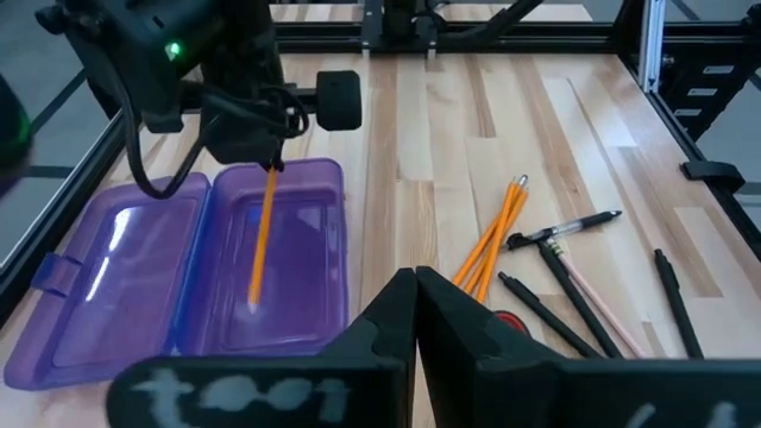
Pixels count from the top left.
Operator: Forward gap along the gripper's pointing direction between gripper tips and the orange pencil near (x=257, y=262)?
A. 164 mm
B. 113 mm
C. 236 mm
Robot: C.
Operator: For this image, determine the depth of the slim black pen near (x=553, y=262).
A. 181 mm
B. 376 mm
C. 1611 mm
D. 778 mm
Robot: B.
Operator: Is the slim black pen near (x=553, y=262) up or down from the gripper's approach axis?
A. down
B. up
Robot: A.
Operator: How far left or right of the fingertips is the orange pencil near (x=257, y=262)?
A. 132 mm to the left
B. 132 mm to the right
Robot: A.
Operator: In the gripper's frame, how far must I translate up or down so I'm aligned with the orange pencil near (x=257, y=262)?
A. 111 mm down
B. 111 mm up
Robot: A.
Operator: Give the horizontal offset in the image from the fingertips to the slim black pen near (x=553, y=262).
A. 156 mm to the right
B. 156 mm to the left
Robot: A.
